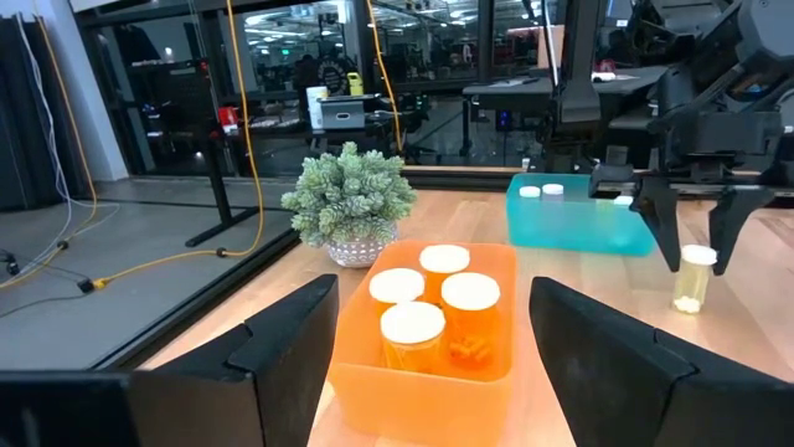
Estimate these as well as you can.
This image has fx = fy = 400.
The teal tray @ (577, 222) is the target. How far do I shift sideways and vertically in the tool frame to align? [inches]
Right by 8.0in; down by 4.1in.
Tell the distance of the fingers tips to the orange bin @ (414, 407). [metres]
0.172m.
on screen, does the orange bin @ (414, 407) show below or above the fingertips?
Below.
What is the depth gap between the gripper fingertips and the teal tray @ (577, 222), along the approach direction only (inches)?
14.2in.
